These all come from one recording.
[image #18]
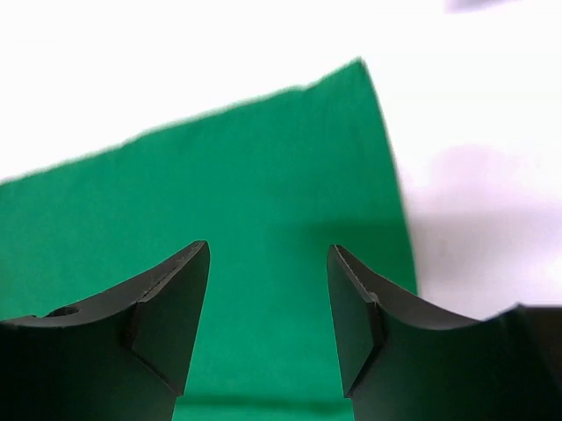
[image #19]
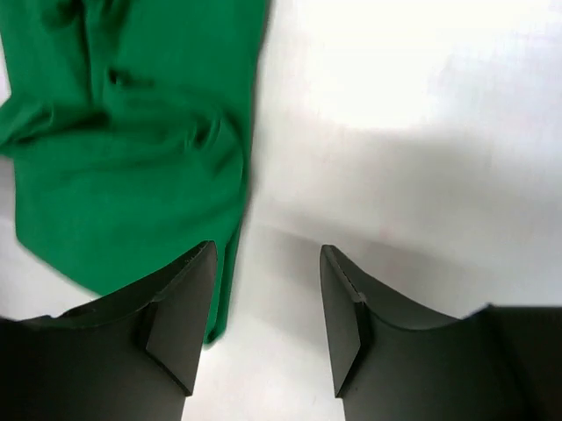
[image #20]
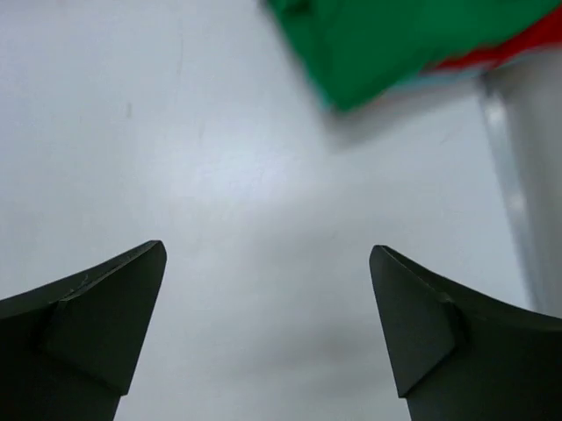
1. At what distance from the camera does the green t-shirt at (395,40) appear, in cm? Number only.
30.8
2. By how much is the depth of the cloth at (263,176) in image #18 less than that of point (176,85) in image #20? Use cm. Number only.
16.3
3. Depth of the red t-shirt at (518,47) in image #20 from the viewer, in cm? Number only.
32.1
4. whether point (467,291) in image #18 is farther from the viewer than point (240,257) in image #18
no
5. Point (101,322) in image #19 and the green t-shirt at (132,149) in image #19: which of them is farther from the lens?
green t-shirt at (132,149) in image #19
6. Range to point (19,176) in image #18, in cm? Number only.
31.3
